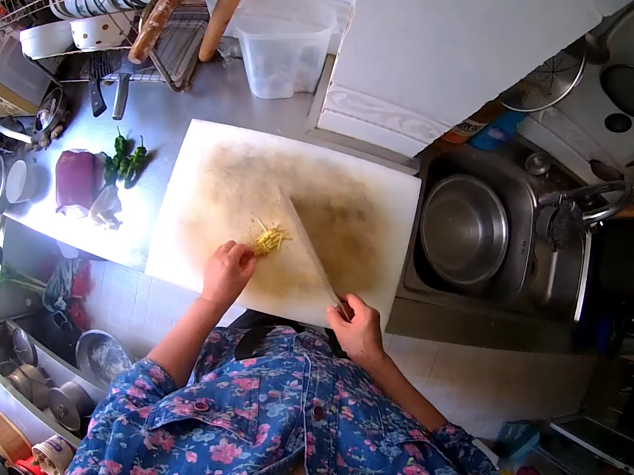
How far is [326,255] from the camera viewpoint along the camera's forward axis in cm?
53.7

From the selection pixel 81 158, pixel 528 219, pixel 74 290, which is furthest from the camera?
pixel 74 290

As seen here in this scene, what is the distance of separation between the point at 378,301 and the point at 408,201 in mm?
214

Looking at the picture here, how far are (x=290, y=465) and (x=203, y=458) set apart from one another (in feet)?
0.221

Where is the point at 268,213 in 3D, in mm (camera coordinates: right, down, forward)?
(-92, -46, 550)

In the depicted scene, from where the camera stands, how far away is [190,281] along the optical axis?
52.9cm

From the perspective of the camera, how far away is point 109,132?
533 mm

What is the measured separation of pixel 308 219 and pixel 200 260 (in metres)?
0.222

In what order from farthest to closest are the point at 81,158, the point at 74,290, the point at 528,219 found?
1. the point at 74,290
2. the point at 528,219
3. the point at 81,158

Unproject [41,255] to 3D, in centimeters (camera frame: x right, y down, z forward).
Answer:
(-150.4, 9.2, 105.8)

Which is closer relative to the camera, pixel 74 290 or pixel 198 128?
pixel 198 128

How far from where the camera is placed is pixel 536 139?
0.615 meters

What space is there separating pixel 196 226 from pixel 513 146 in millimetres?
803

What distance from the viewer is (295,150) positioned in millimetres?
565

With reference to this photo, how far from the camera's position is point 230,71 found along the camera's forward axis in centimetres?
60.0

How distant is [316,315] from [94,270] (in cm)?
139.6

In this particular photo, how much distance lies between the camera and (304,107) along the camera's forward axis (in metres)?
0.596

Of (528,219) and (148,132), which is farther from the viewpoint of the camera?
(528,219)

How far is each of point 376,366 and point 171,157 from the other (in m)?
0.557

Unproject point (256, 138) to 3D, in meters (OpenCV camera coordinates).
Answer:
(-0.119, -0.198, 0.555)

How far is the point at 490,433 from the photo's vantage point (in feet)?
4.411

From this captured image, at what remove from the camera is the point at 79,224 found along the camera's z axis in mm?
517
